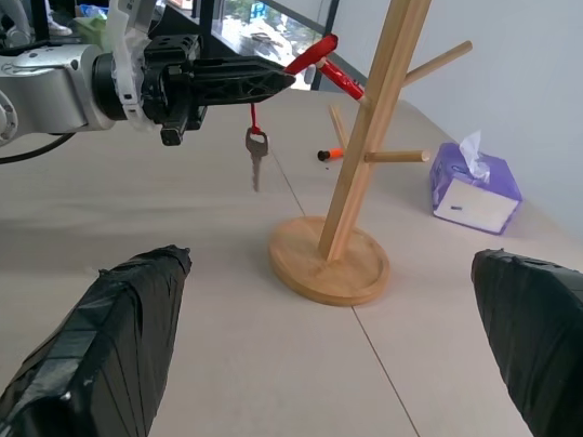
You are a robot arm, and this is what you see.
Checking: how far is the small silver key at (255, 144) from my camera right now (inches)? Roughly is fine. Approximately 15 inches.
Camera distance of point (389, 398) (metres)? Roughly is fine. Approximately 0.32 metres.
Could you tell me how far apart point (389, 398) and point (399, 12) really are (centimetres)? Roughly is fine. Approximately 29 centimetres.
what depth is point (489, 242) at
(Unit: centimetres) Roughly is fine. Approximately 54 centimetres.
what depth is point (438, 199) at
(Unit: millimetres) Approximately 561 millimetres.
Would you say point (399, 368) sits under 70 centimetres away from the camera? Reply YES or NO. YES.
